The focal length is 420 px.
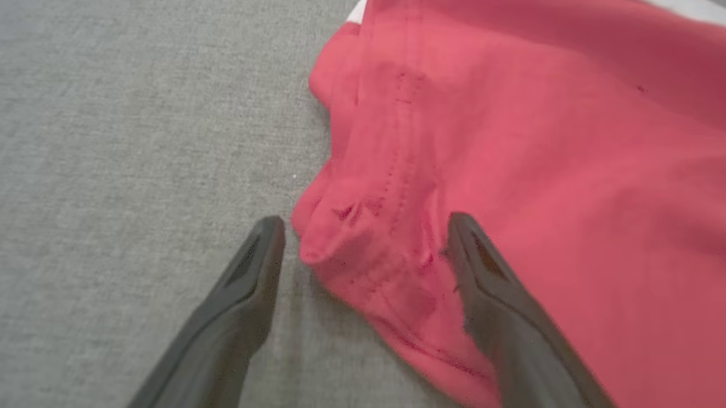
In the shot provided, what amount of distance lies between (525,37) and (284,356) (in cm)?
12.5

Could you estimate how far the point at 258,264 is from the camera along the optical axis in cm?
8.7

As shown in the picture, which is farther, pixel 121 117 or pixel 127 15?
pixel 127 15

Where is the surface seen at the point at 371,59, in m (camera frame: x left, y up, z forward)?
(-0.002, 0.043, 0.121)

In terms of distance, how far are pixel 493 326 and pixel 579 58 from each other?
0.100 metres

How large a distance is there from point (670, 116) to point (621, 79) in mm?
19

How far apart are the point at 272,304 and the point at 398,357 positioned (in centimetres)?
3.4

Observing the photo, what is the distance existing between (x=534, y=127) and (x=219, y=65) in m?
0.110

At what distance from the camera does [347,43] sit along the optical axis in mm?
138

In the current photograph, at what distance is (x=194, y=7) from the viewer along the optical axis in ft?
0.561

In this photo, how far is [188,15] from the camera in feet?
0.548

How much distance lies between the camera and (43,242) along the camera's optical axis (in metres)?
0.109

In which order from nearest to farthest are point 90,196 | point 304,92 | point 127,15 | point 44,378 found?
1. point 44,378
2. point 90,196
3. point 304,92
4. point 127,15

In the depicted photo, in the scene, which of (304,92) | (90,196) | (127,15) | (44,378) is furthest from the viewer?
(127,15)

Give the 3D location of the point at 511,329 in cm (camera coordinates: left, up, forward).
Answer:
(-2.6, -2.2, 7.3)

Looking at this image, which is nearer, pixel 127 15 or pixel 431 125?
pixel 431 125

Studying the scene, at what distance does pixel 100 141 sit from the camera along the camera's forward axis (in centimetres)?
12.8

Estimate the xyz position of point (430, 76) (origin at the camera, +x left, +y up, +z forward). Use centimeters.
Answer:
(-2.0, 3.8, 12.1)

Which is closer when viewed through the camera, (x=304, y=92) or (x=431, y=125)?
(x=431, y=125)

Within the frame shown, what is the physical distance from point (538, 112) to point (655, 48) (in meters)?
0.044

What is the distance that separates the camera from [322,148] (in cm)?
13.0

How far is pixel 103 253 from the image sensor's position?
10.8cm

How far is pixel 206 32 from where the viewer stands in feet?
0.527
